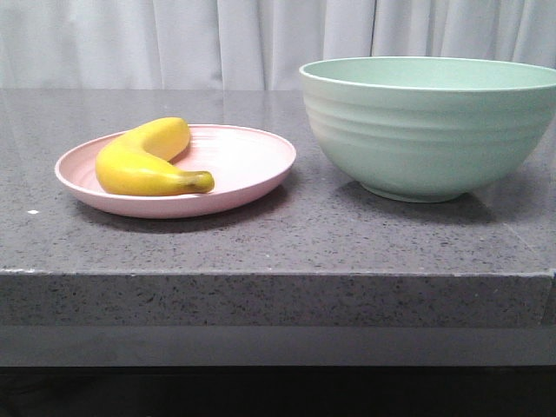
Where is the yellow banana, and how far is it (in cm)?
(138, 162), 28.5 cm
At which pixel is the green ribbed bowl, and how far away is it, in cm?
(407, 129), 27.0 cm
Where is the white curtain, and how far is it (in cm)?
(45, 44), 80.5 cm
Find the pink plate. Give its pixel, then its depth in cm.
(246, 161), 42.9 cm
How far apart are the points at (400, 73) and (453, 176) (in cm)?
18.5
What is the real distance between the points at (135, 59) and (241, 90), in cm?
21.7
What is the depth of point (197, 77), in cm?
82.8
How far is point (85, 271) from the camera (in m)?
0.253
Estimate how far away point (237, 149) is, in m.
0.445
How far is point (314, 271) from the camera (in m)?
0.253
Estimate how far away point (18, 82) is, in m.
0.840
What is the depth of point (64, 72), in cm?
82.6
